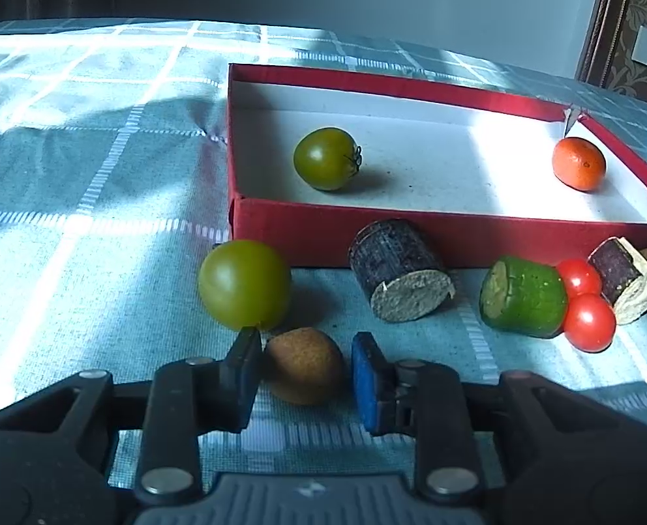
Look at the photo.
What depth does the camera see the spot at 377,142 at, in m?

Roughly 0.328 metres.

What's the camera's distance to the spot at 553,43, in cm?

Roughly 100.8 centimetres.

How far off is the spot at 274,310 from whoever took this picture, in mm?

Roughly 169 millimetres.

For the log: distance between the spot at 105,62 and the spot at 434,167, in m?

Roughly 0.302 metres.

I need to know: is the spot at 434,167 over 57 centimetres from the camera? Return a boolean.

False

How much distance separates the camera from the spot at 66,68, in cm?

Roughly 36.9 centimetres.

